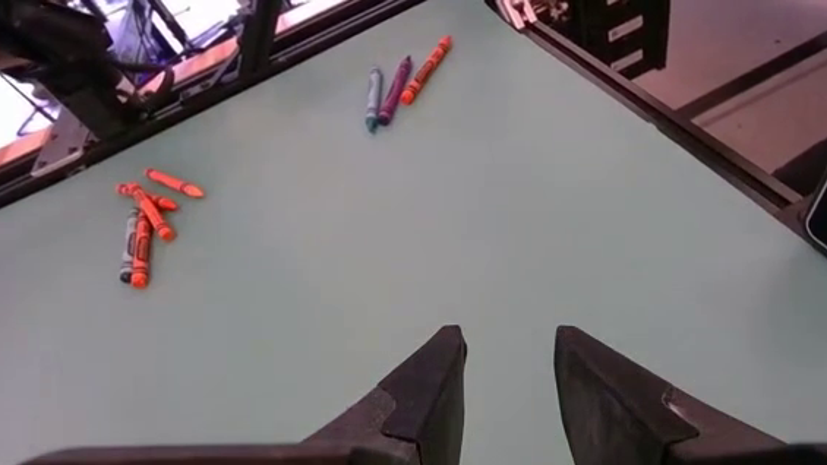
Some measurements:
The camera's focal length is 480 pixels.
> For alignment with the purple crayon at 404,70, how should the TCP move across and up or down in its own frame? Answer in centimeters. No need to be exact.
left by 6 centimeters, up by 7 centimeters
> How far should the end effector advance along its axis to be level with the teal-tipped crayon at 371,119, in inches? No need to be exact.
roughly 11 inches
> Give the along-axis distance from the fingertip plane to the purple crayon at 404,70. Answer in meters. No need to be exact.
roughly 0.32 meters
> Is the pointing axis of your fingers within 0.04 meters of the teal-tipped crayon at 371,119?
no
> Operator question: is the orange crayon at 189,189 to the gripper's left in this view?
yes
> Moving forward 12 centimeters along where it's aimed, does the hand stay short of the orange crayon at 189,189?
yes
